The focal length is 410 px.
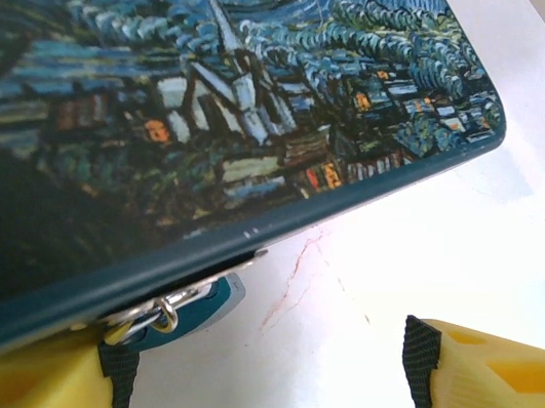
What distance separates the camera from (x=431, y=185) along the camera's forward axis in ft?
0.663

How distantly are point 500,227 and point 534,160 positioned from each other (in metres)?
0.092

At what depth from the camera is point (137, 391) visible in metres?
0.100

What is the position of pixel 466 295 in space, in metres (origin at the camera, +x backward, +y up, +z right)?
(-0.186, -0.042, 0.088)

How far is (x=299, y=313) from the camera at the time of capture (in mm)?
133

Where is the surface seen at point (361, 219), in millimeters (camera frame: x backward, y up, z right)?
(-165, -6, 36)

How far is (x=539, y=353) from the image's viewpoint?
0.073m

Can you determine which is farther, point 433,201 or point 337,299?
point 433,201

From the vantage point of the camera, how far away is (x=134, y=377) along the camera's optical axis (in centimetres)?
9.5

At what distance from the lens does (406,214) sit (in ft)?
0.600

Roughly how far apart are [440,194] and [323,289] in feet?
0.318

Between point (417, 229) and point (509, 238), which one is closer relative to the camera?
point (417, 229)

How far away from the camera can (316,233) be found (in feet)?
0.490

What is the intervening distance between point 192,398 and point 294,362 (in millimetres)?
34

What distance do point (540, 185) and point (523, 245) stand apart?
0.067m

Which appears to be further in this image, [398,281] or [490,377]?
[398,281]

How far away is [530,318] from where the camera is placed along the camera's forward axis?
20.8 cm
